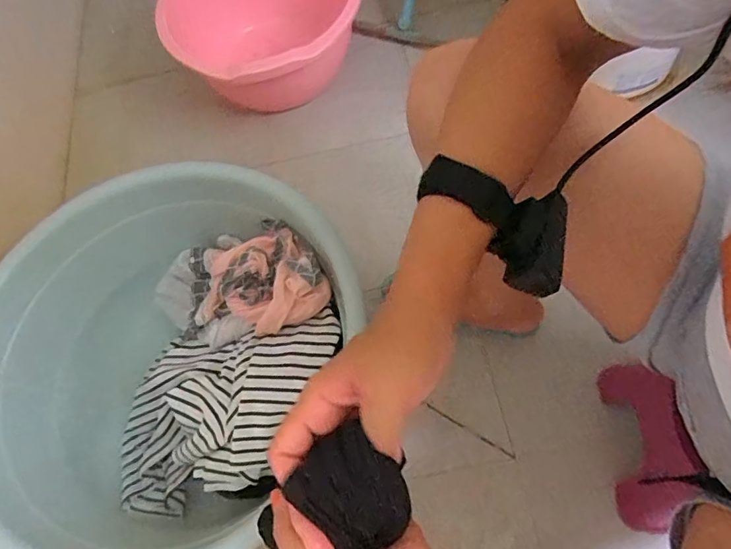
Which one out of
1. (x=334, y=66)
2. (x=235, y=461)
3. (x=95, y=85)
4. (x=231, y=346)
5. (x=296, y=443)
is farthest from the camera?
(x=95, y=85)

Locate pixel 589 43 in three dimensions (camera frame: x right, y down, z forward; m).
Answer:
(0.153, -0.158, 0.351)

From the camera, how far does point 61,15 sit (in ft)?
4.209

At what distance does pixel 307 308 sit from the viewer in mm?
662

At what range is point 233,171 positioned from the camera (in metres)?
0.719

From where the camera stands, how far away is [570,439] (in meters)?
0.742

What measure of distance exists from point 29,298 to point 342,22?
647mm

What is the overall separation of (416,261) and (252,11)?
95.6 centimetres

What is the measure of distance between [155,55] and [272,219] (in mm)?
648

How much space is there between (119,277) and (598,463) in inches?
30.57

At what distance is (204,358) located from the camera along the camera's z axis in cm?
73.7

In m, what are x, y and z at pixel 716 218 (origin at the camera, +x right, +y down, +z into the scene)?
(0.290, -0.046, 0.424)

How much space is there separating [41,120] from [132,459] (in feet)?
2.521

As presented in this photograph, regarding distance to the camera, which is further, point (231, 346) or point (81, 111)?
point (81, 111)

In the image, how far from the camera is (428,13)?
1.122 m

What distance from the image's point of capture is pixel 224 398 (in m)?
0.663

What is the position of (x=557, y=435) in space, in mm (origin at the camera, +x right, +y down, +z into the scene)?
(280, 235, 746)

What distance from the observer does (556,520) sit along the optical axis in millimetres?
694

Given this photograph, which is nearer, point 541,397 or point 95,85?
point 541,397

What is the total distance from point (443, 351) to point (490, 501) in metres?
0.510

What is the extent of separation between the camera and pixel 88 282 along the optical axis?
79.5 centimetres

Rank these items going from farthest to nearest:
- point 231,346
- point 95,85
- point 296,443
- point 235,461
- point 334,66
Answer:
point 95,85
point 334,66
point 231,346
point 235,461
point 296,443

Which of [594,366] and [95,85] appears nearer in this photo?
[594,366]
